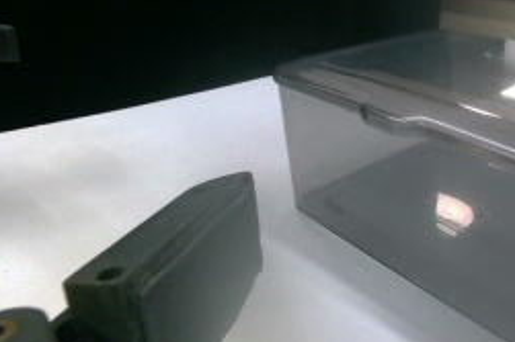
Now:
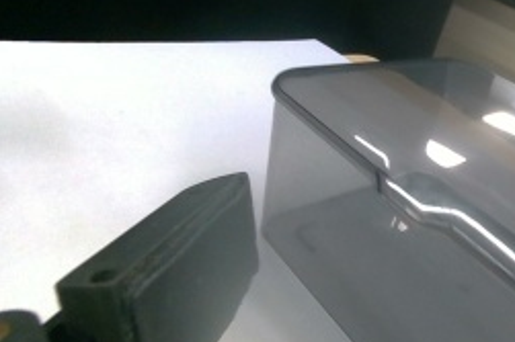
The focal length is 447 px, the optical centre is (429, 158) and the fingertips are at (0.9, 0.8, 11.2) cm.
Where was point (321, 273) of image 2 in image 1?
[352, 223]
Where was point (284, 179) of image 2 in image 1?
[306, 160]
